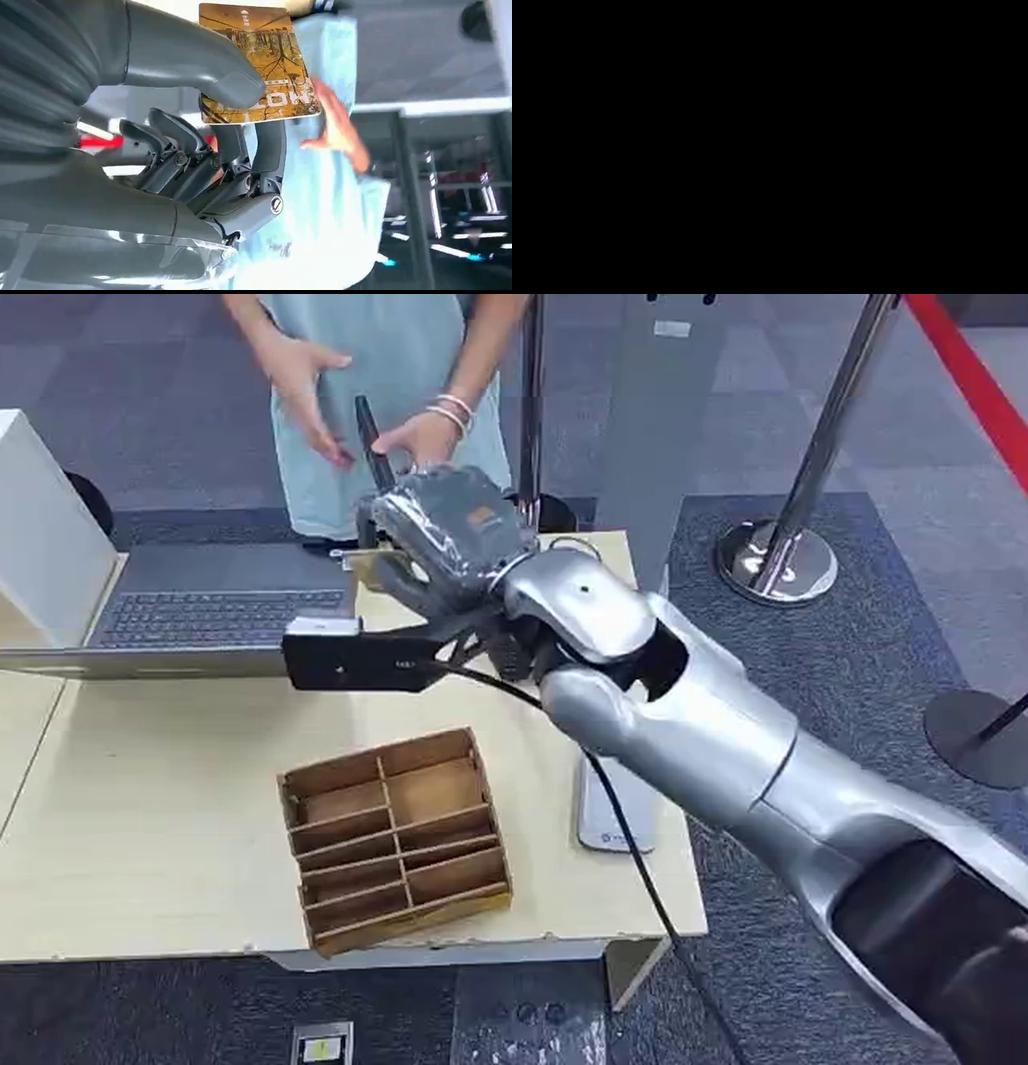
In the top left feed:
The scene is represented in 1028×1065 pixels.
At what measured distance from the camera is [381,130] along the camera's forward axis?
162.43 inches
